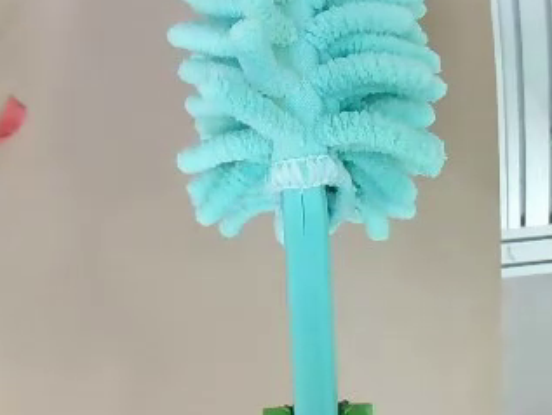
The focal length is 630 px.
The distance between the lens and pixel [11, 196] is 0.482 m.
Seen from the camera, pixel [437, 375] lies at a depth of 0.521 m.
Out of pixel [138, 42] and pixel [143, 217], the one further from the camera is pixel [143, 217].
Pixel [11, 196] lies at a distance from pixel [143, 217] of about 0.114 m.
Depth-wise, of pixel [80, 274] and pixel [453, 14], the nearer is pixel [453, 14].
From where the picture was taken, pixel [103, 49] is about 0.418 m away.
